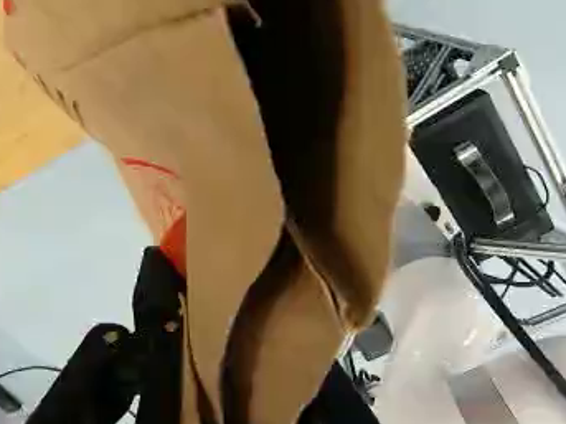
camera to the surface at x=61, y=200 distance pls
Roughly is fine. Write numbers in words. one hundred twenty-six centimetres
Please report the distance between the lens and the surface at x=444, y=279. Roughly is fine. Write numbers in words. fifty centimetres
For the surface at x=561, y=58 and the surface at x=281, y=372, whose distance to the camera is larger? the surface at x=561, y=58
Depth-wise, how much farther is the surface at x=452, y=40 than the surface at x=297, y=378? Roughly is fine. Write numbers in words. sixty-six centimetres
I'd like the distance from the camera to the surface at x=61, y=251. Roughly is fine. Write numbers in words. one hundred thirty-seven centimetres
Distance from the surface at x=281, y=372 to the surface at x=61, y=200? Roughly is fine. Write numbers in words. one hundred thirty-nine centimetres
